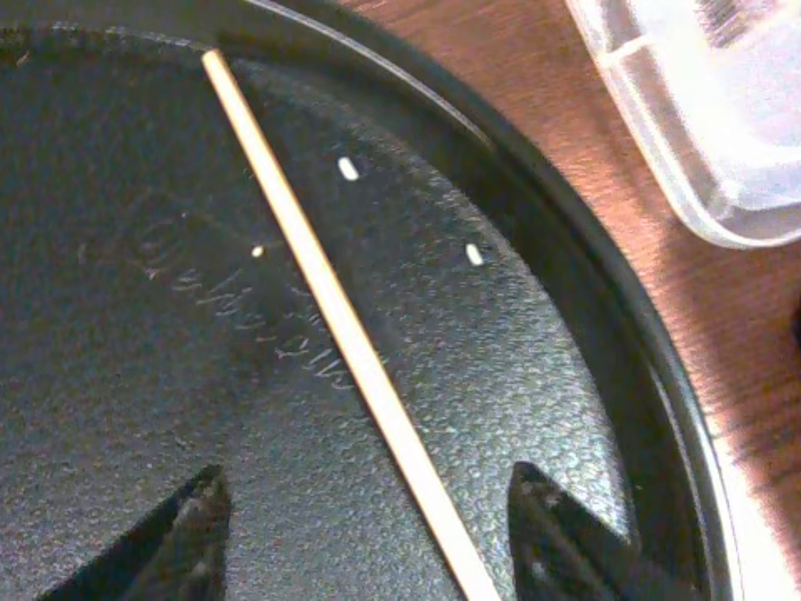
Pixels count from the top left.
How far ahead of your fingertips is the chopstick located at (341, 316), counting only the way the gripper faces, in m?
0.06 meters more.

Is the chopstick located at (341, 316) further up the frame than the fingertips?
Yes.

